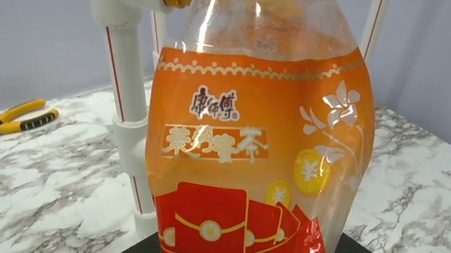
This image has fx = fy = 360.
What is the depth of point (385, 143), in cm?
65.0
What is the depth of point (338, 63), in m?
0.088
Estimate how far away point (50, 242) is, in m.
0.410
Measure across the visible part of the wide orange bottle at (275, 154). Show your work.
True size ≈ 5.3 cm
Opposite edges: (146, 154), (371, 154)
Size in pixels = 371 − 146 = 225 px
